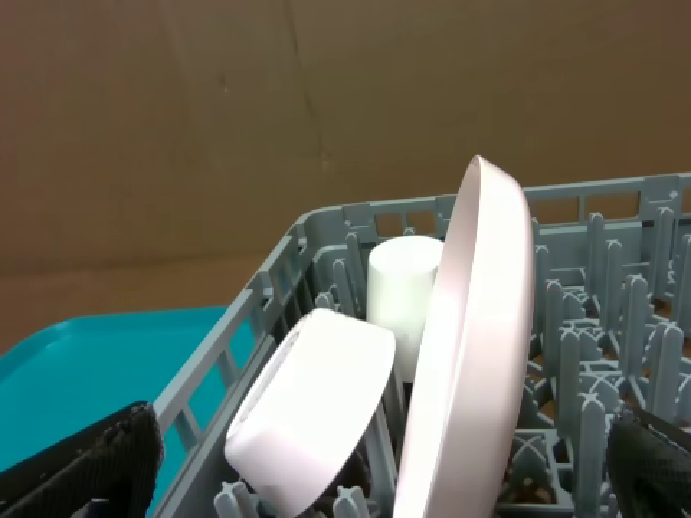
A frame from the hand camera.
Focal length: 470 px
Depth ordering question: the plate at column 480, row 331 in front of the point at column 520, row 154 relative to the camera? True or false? true
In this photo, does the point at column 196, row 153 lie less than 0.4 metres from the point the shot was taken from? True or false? false
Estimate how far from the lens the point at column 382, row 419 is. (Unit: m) 0.236
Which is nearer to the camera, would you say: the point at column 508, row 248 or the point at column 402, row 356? point at column 508, row 248
